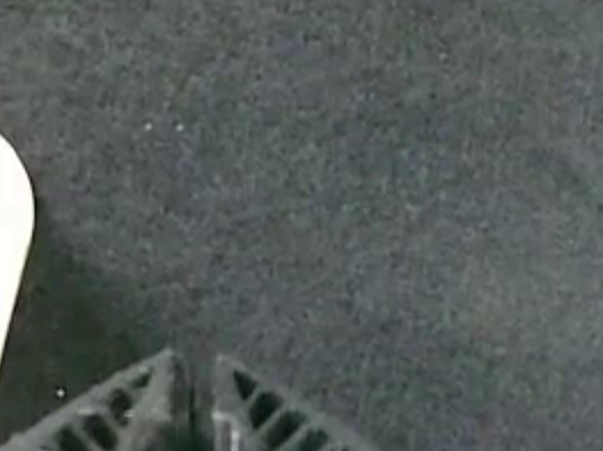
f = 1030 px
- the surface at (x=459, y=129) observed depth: 176 millimeters
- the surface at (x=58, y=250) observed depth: 163 millimeters
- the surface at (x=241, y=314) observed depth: 163 millimeters
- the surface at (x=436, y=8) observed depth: 183 millimeters
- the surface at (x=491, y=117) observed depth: 177 millimeters
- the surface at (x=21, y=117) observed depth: 169 millimeters
